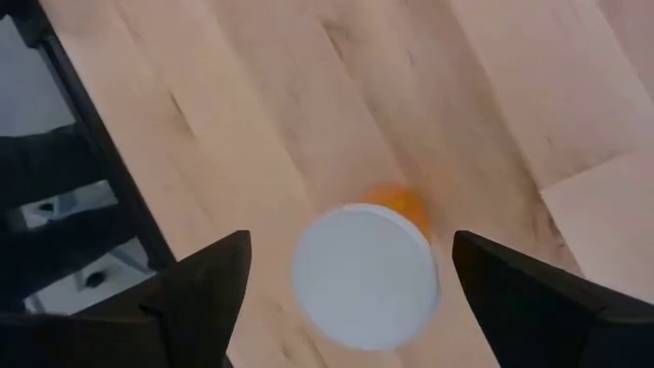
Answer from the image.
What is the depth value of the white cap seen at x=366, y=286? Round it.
around 10 cm

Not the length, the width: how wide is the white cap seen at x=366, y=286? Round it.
around 4 cm

